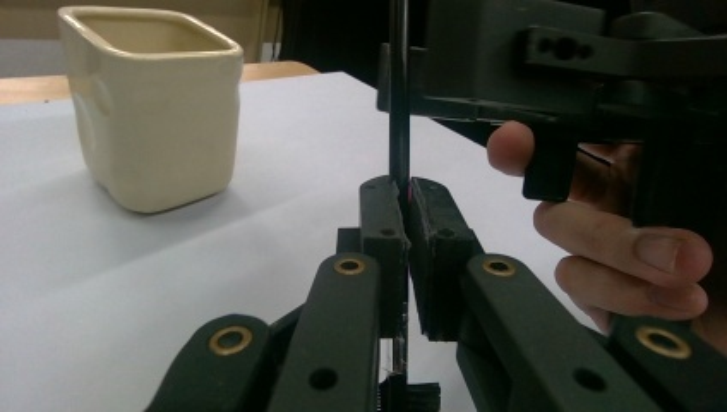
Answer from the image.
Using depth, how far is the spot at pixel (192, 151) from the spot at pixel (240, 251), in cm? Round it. Roughly 7cm in a straight line.
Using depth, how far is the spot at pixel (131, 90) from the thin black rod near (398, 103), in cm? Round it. Roughly 16cm in a straight line.
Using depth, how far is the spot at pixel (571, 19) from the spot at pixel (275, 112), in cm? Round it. Roughly 36cm in a straight line.
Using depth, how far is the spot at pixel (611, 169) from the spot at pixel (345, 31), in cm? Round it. Roughly 126cm in a straight line.
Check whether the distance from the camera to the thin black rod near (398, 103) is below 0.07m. No
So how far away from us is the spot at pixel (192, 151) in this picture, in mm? Maybe 237mm.
